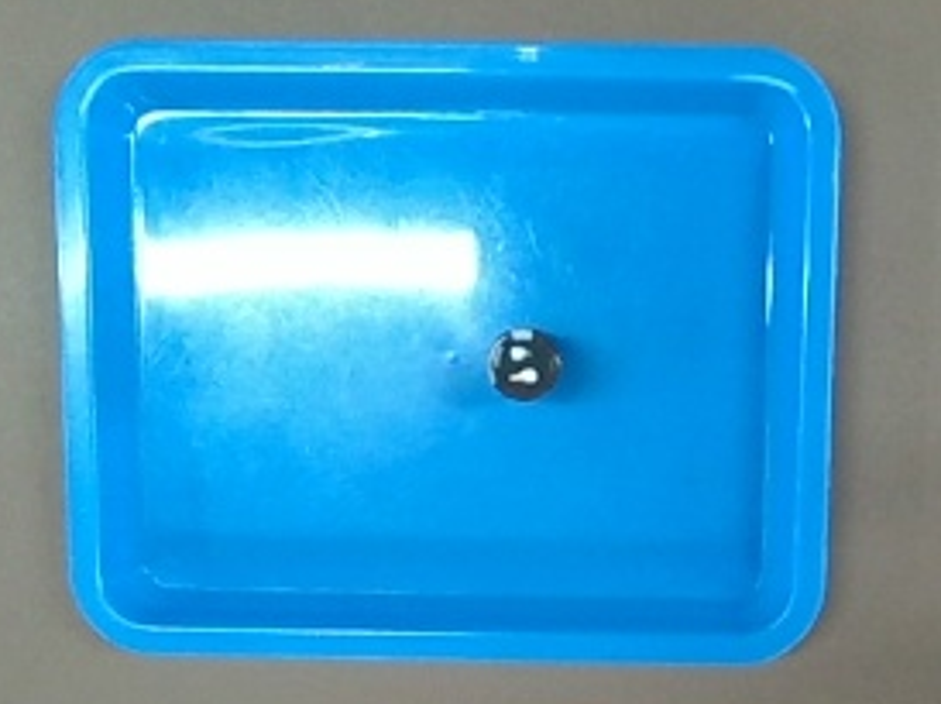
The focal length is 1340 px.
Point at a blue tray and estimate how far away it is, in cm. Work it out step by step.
Position in the image: (448, 331)
Opposite edges: (64, 348), (830, 355)
Size in the image = √((830 - 64)² + (355 - 348)²) = 766 px
True size ≈ 33.3 cm
Depth = focal length · true size / size in the image = 1340 · 33.3 / 766 = 58.3 cm
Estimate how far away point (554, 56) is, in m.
0.56
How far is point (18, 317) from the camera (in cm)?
59.7
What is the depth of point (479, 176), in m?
0.59
